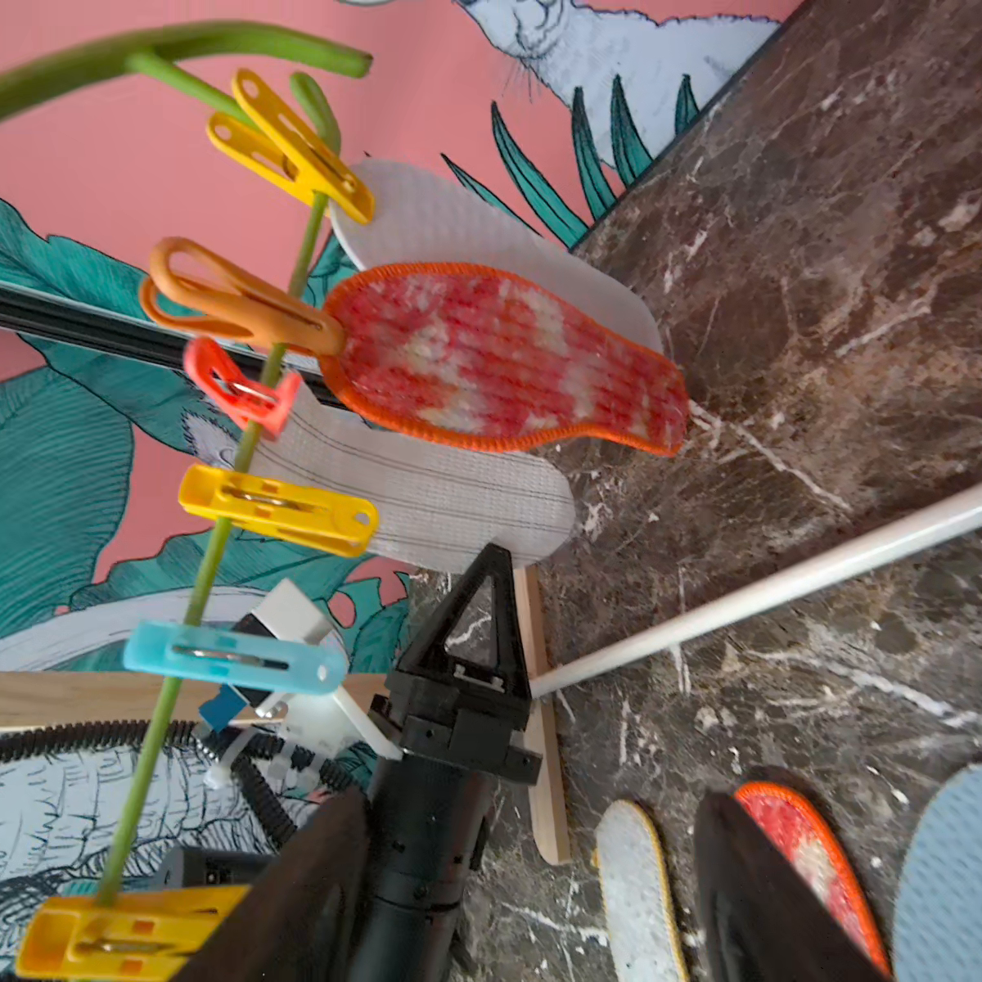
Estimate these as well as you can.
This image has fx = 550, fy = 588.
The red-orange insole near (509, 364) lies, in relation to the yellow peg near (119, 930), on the right side of it in the image.
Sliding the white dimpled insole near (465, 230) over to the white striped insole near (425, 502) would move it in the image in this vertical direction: down.
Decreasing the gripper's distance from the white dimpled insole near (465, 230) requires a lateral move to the left.
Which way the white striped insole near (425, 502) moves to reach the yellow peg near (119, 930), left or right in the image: left.
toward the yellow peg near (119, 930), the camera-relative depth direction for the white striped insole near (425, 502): closer
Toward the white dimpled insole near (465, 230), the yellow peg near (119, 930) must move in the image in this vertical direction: up.
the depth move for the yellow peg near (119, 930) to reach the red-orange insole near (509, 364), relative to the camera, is farther
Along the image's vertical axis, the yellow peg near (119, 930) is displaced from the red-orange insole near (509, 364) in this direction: down.
